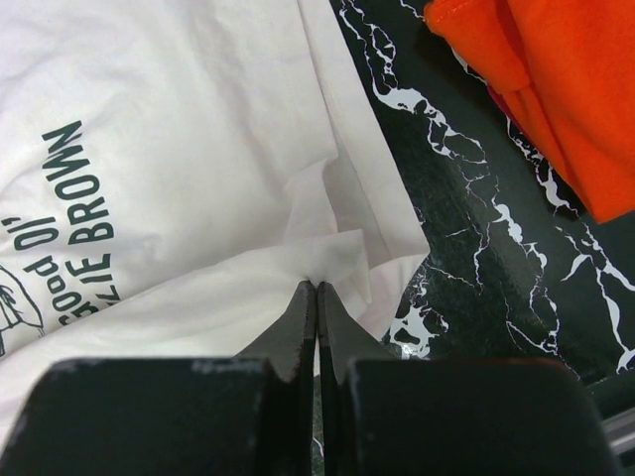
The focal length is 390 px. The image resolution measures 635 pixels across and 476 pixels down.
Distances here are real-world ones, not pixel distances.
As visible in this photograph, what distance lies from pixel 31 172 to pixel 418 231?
0.868 feet

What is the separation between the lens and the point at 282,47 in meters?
0.247

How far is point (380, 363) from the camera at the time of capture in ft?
0.113

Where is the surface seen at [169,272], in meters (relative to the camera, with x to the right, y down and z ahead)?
(-0.104, 0.021, 0.265)

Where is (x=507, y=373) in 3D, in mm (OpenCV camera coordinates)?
(16, 11, 34)

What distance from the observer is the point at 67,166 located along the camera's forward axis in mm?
262

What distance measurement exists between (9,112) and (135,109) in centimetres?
8.7

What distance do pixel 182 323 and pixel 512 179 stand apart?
0.232 m

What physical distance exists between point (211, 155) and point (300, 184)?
63 mm

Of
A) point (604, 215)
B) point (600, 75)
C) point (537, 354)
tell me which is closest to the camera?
point (600, 75)

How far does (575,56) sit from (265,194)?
18.9cm

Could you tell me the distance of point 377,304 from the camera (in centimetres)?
21.9

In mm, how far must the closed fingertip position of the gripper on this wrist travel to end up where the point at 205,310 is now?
117

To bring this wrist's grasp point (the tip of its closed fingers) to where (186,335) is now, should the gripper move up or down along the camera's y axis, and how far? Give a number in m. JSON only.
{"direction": "down", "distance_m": 0.040}

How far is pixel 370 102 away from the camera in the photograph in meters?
0.253

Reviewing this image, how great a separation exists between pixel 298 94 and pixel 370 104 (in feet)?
0.156

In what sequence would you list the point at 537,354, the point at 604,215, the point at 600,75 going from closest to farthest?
the point at 600,75 < the point at 604,215 < the point at 537,354

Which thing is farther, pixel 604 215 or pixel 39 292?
pixel 39 292

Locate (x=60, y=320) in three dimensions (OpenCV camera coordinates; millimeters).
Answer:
(-184, 55, 271)

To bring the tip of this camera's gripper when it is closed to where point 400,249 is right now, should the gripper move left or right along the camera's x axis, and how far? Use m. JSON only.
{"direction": "right", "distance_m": 0.051}

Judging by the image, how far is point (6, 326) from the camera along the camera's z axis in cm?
27.4

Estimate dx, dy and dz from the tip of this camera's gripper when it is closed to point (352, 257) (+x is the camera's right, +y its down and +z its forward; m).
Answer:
(0.017, -0.012, 0.045)

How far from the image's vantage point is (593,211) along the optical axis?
22.8 cm

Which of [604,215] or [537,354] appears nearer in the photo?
[604,215]

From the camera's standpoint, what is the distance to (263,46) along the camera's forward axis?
248 mm

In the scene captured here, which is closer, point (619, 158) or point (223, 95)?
point (619, 158)

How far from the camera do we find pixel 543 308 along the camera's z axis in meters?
0.261
